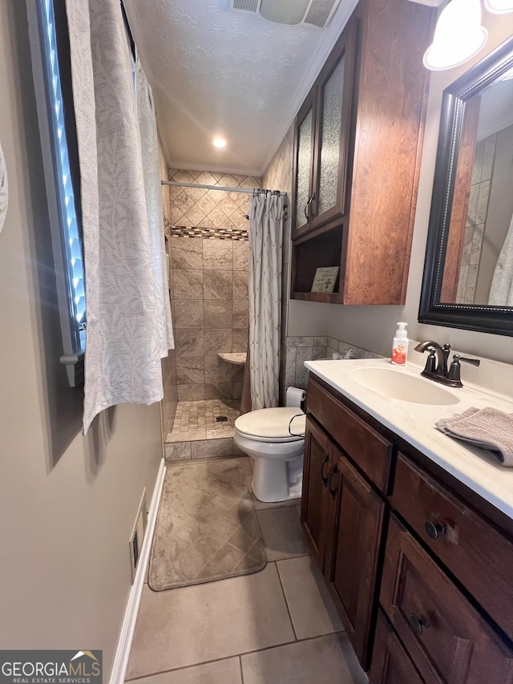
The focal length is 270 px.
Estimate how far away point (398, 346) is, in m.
1.119
